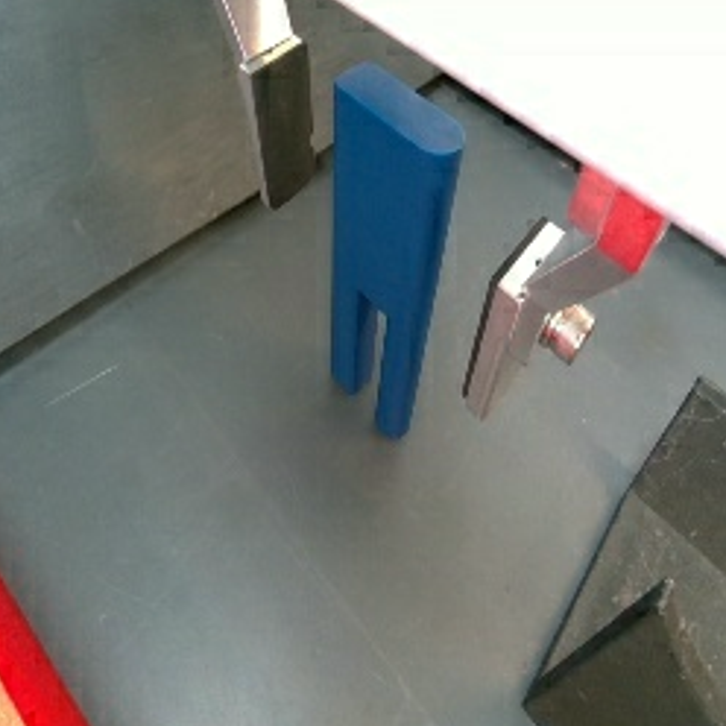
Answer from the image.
How far is the spot at (x=267, y=619) from where the picture was taken (millimetres)?
152
Checking: how far is the spot at (x=490, y=270) from my camera right now (millimetres)?
242
How far from the camera would you say the spot at (x=361, y=654) is (millimetres)?
149
Relative to the camera, is the spot at (x=379, y=174) nearer than the spot at (x=118, y=352)? Reply YES or NO.
YES
The spot at (x=244, y=657) is less than 300 millimetres from camera, true? Reply YES or NO.
YES
